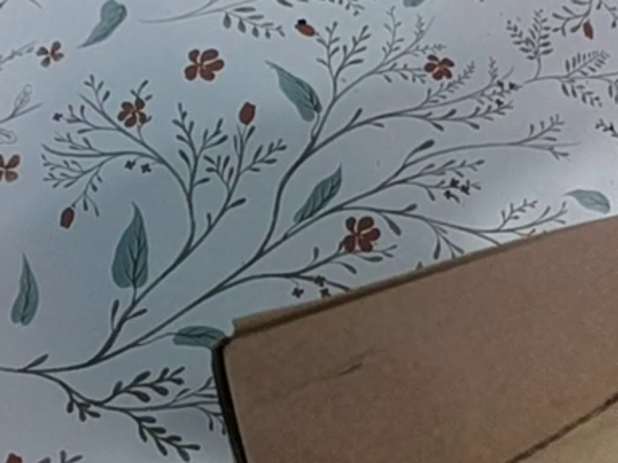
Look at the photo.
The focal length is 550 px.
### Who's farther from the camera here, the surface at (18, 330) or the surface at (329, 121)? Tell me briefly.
I think the surface at (329, 121).

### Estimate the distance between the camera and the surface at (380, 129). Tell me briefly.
Somewhere near 22.6 cm.

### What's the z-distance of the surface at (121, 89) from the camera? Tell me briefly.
It's 21.3 cm away.

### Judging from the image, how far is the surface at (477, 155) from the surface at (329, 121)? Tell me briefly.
Close to 6.7 cm.

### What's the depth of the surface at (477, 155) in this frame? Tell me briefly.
Around 23.1 cm.

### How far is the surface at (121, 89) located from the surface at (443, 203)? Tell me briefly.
Looks like 14.2 cm.

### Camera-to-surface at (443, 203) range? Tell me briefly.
Approximately 22.4 cm.

